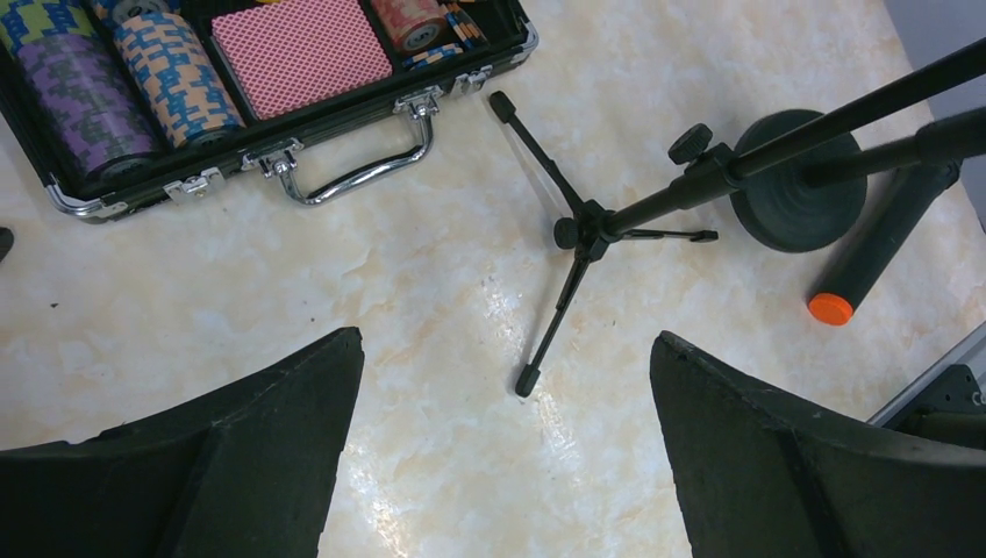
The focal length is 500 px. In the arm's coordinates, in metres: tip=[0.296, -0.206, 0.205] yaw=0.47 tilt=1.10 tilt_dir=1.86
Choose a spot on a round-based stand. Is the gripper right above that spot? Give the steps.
Round-based stand: pixel (795, 217)
Going straight down, the gripper lands at: (404, 363)
Gap right in the picture ~ 0.280 m
Gap up in the picture ~ 0.109 m
Picture right, in the arm's axes = (cos(yaw), sin(yaw)) = (cos(0.47), sin(0.47)) = (0.892, 0.453)
Picture up, in the arm's axes = (-sin(yaw), cos(yaw)) = (-0.453, 0.892)
Move = gap right * picture right + gap up * picture up = 0.280 * (0.892, 0.453) + 0.109 * (-0.453, 0.892) = (0.200, 0.224) m
Target = tip + move = (0.296, -0.206) + (0.200, 0.224) = (0.496, 0.018) m
Distance to move = sqrt(0.200**2 + 0.224**2) = 0.300 m
Lined up (within 0.02 m)? 0.300 >= 0.02, so no
